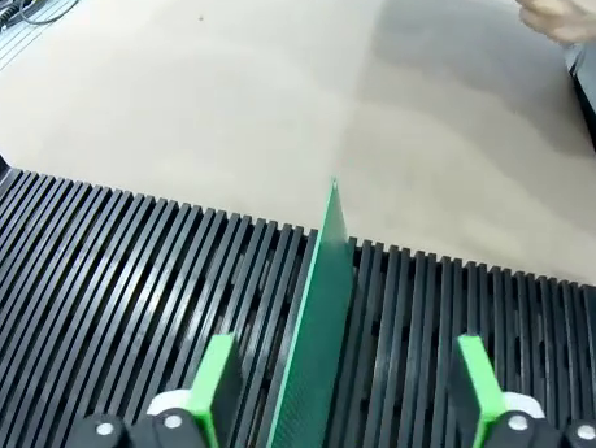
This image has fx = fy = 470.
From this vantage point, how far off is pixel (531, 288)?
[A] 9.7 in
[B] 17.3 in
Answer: A
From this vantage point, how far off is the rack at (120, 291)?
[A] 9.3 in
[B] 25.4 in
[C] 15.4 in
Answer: A
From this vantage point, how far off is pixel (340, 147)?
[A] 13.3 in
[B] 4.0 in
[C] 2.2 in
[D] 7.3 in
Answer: A
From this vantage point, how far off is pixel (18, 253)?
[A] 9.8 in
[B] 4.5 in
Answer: A
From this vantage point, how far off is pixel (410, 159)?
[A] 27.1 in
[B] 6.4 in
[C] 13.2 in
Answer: C
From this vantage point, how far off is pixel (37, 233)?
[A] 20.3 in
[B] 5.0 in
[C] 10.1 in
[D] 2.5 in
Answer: C
